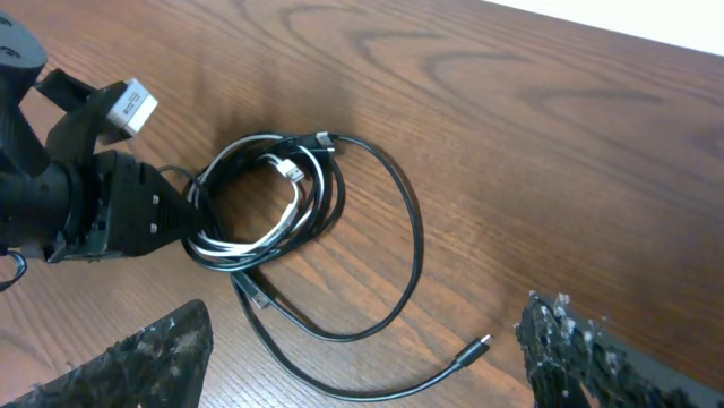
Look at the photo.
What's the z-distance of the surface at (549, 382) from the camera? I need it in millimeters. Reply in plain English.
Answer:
84 mm.
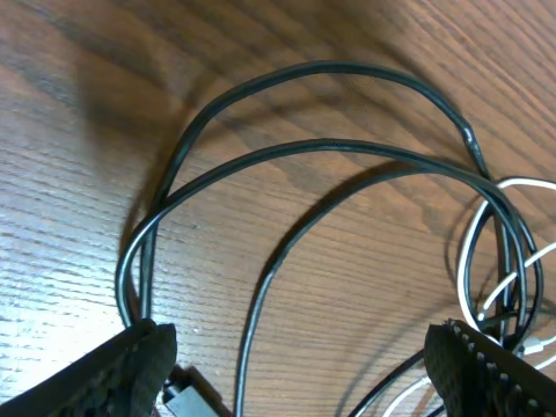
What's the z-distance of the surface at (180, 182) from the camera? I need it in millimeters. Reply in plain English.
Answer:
145 mm.
